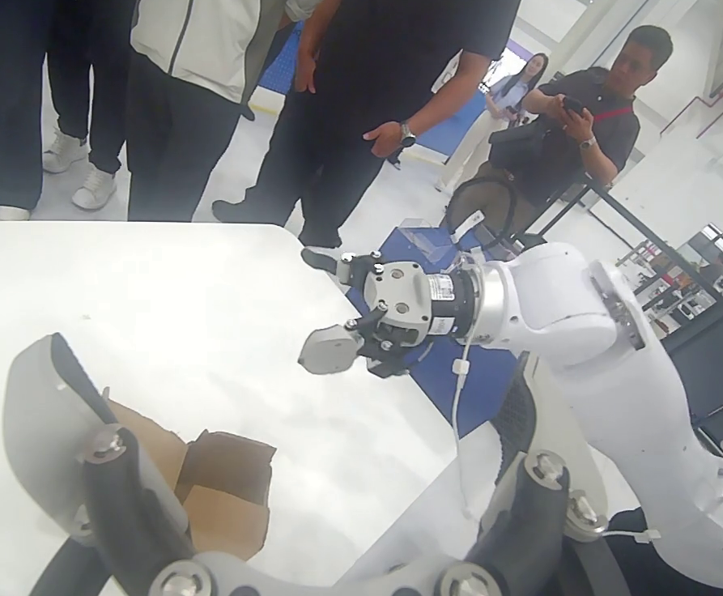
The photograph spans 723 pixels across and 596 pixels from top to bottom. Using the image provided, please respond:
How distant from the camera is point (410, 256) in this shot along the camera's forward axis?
2.644 ft

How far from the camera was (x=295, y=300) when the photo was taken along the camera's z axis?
708 mm

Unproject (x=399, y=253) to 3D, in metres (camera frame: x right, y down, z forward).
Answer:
(0.077, -0.089, 0.816)

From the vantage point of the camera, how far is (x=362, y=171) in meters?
1.37

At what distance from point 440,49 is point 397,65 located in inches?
4.81

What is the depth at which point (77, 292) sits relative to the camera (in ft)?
1.51

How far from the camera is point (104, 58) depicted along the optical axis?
1245 millimetres

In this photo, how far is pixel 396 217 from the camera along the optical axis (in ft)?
10.98

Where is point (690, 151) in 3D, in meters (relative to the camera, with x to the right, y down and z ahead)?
(4.431, -1.971, 5.499)

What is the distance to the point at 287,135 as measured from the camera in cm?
134.9

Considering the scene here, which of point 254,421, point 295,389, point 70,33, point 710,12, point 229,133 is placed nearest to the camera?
point 254,421

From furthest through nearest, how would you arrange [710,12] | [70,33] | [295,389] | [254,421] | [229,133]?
1. [710,12]
2. [70,33]
3. [229,133]
4. [295,389]
5. [254,421]

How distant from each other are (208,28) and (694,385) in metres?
4.62

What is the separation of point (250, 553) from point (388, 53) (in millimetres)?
1231

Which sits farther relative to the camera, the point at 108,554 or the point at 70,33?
the point at 70,33

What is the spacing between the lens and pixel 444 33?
1.10 m

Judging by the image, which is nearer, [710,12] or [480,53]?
[480,53]

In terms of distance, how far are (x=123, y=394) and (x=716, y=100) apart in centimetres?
754.1

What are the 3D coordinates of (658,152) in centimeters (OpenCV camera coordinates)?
(409.3, -200.0, 565.8)

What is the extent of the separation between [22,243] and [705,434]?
507.0 centimetres

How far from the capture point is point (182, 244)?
2.099ft

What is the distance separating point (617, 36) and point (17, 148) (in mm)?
6081

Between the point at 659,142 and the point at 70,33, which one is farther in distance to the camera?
the point at 659,142
